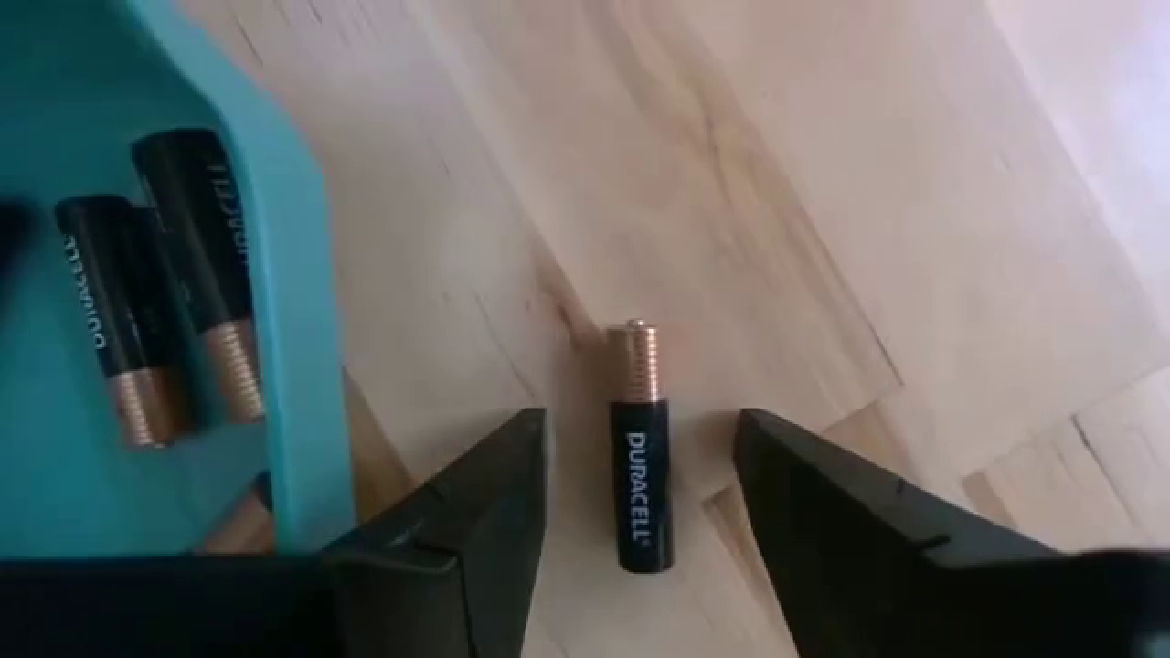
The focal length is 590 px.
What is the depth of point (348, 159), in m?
0.10
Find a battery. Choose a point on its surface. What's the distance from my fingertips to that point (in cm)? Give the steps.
Where the fingertips would meet: pixel (652, 433), depth ≈ 10.9 cm
Battery: pixel (103, 231), depth ≈ 9.8 cm
Ahead = object depth − fingertip depth = 9.8 − 10.9 = -1.1 cm
Right of the fingertips ≈ -9.3 cm
Down from the fingertips ≈ -3.5 cm
Distance = √(ahead² + right² + down²) = √((-1.1)² + (-9.3)² + (-3.5)²) = 10.0 cm
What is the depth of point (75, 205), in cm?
9.7
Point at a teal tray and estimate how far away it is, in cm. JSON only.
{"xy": [116, 74], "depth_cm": 10.1}
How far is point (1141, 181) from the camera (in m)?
0.10
